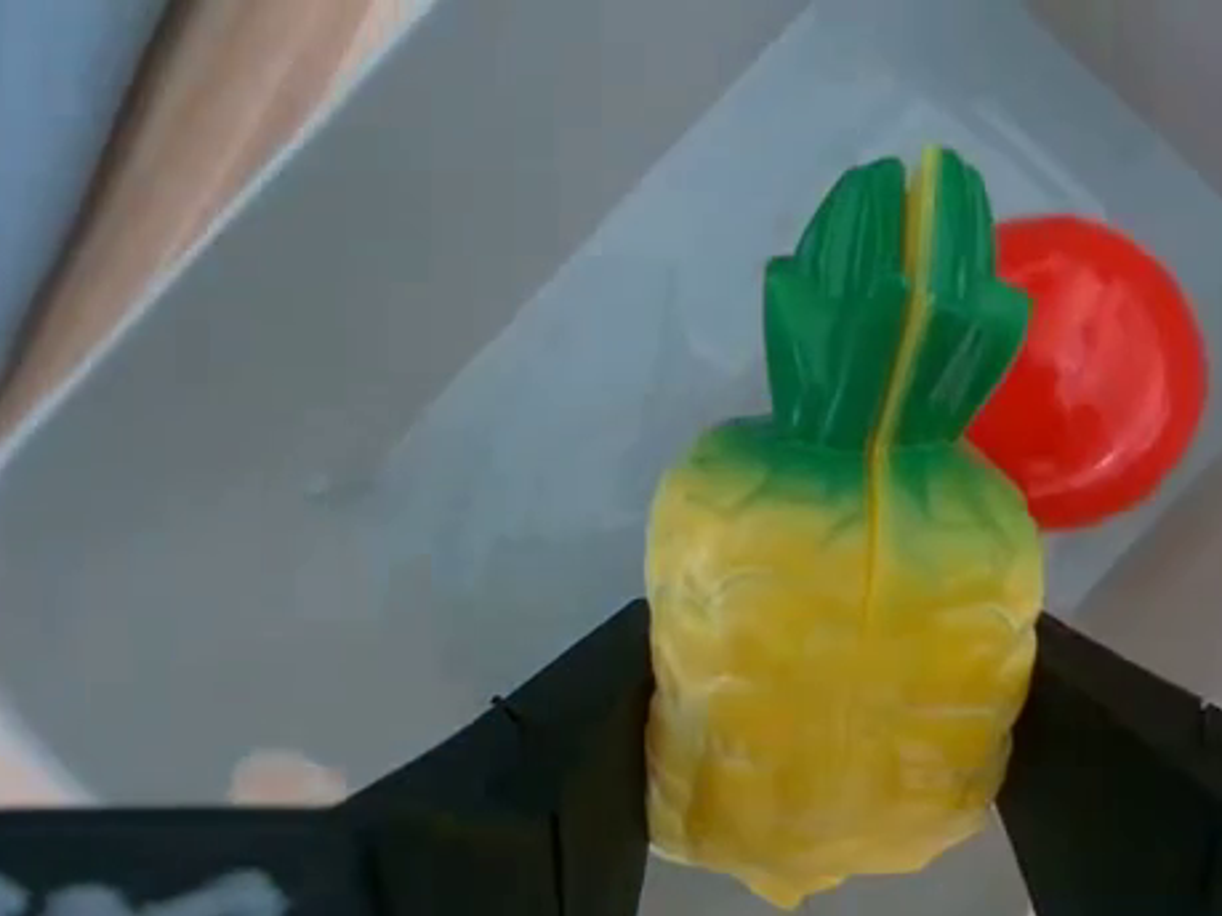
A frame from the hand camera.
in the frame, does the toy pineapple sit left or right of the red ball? Left
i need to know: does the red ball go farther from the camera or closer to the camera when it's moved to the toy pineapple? Closer
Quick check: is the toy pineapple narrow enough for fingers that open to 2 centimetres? No
